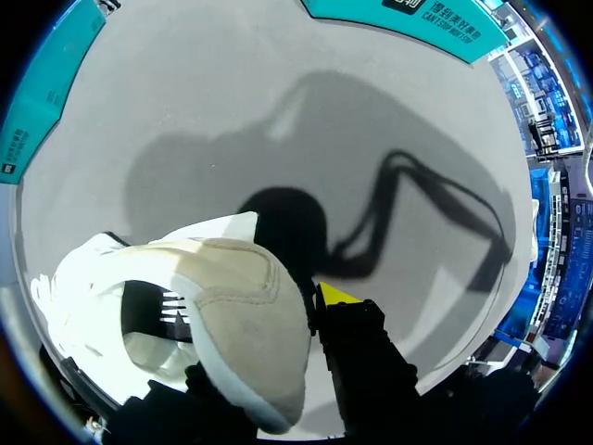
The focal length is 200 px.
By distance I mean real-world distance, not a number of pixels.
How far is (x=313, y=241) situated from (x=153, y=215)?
136 mm

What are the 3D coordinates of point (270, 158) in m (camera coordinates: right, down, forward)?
(-0.024, -0.043, 0.145)

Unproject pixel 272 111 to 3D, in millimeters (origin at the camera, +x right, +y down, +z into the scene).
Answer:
(-23, -84, 145)

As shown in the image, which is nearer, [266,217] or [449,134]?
[266,217]

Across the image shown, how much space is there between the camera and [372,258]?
15.9 cm

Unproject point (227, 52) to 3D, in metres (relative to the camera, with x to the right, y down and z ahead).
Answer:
(-0.073, -0.161, 0.136)

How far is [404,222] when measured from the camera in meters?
0.164

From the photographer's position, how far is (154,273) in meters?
0.067

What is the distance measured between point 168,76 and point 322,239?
22.1 centimetres

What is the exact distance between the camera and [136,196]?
127 mm

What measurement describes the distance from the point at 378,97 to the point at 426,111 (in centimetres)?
6.9

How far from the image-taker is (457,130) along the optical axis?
18.0 centimetres

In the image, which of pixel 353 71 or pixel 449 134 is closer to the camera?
pixel 353 71

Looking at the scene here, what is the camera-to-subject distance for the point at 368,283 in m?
0.159

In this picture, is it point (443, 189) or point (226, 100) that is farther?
point (443, 189)

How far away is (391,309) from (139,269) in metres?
0.205

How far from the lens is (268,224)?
0.146 m

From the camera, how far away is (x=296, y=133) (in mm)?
148

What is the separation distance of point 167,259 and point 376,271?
158mm

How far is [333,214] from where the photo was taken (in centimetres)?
15.3

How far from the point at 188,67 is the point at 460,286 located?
16.10 inches
